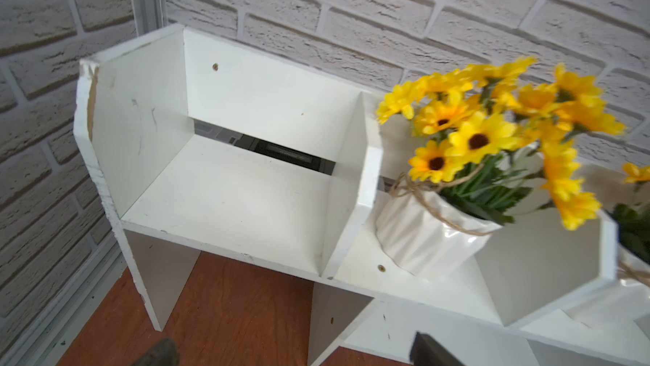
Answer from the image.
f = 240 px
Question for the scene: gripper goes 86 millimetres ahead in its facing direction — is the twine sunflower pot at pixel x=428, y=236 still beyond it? Yes
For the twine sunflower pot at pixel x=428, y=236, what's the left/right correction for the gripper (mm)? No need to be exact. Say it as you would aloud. One hundred seventeen millimetres to the right
